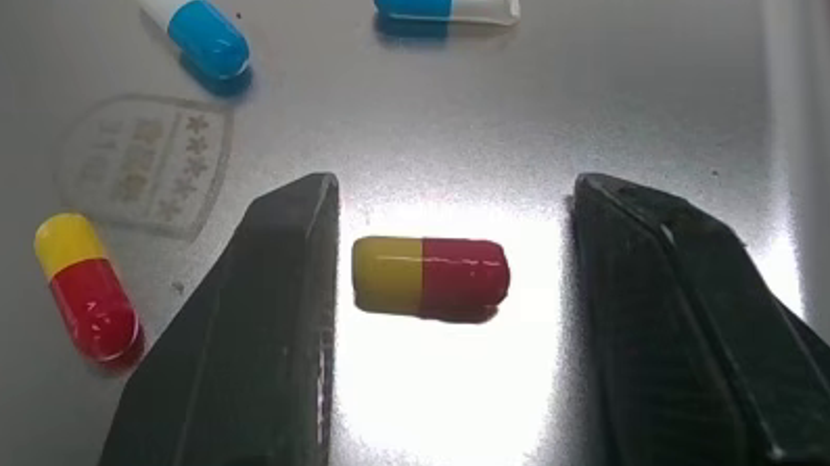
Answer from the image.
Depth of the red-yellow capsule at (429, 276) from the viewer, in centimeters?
9.8 cm, roughly.

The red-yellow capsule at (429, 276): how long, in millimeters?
It's 19 mm long.

